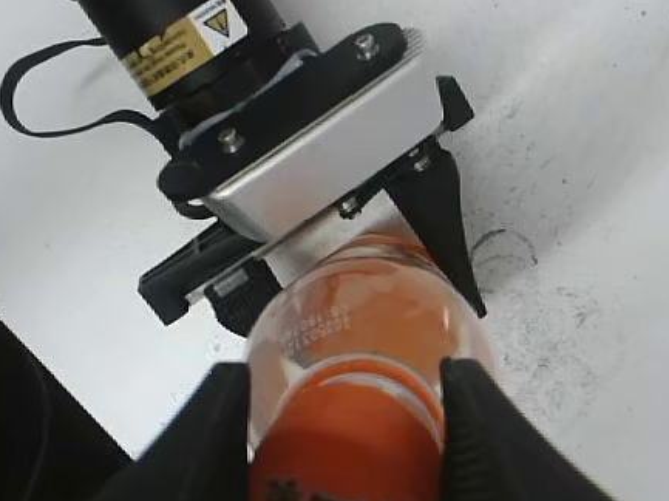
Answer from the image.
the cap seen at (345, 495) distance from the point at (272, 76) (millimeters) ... 166
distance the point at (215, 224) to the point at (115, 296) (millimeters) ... 93
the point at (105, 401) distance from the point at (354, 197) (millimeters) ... 176
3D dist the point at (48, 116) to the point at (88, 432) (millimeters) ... 245
